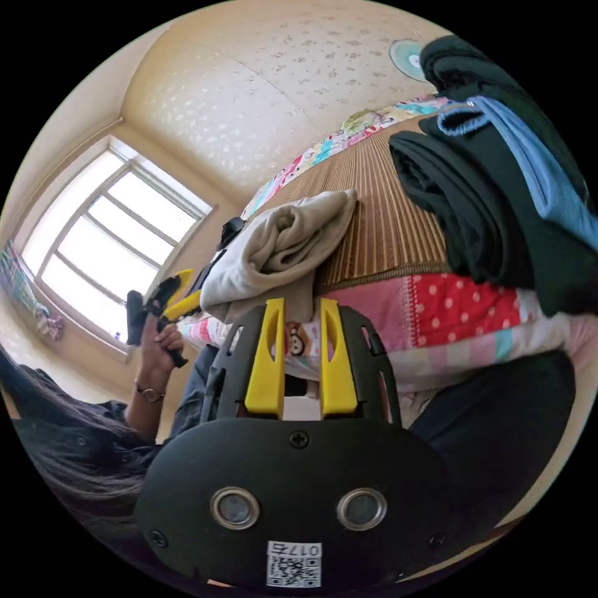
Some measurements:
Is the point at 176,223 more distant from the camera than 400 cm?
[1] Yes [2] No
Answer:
[2] No
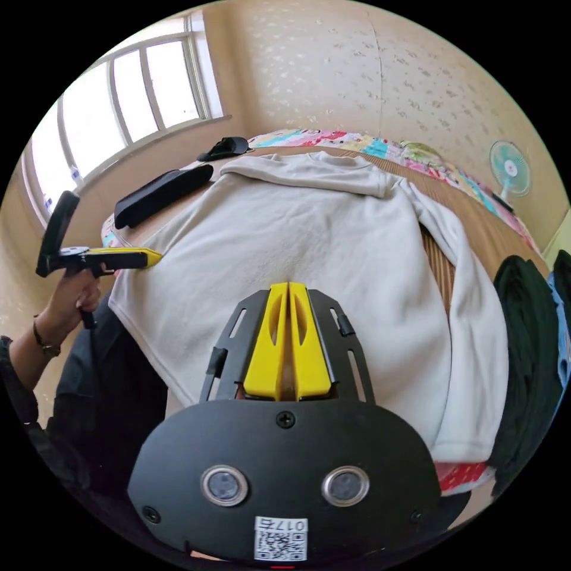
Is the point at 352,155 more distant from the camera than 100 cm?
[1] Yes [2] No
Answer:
[2] No
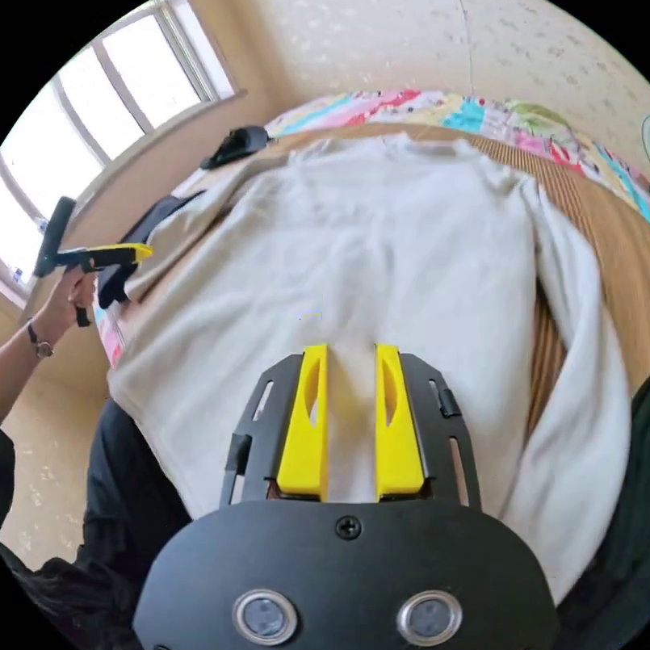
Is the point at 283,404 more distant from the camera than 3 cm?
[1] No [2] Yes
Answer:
[2] Yes
